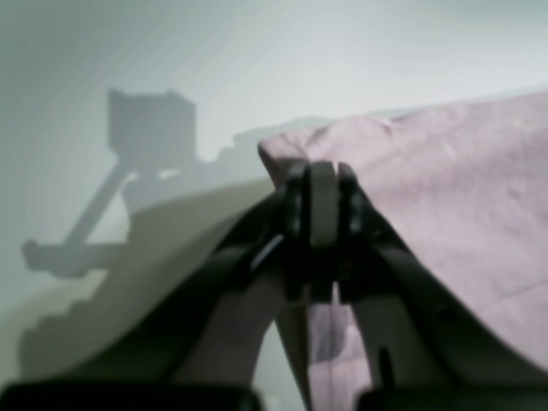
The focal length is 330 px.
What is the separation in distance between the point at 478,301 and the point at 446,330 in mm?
153

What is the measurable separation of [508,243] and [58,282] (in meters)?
0.257

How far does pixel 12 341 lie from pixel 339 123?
0.218 metres

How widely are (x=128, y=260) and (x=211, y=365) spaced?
6.02 inches

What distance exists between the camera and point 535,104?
0.190m

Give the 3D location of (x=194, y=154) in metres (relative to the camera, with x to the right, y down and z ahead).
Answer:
(-0.045, -0.030, 0.203)

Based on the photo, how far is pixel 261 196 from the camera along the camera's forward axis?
19.7 cm

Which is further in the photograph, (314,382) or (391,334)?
(314,382)

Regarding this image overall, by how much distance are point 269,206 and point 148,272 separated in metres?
0.125

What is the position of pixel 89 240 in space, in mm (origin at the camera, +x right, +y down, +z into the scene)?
(-102, 20, 200)

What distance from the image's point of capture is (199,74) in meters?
0.208

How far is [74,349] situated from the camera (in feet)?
0.637

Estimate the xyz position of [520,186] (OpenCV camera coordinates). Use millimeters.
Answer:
(147, -11, 178)

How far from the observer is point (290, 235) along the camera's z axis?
9.4 centimetres

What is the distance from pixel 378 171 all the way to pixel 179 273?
0.126 m

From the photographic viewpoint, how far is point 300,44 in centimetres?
20.7

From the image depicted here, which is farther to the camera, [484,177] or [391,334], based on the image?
[484,177]

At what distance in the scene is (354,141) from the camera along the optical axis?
0.621 feet

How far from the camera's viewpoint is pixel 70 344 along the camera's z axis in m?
0.195

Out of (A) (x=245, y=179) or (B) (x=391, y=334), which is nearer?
(B) (x=391, y=334)

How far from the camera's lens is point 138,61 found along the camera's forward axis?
210mm
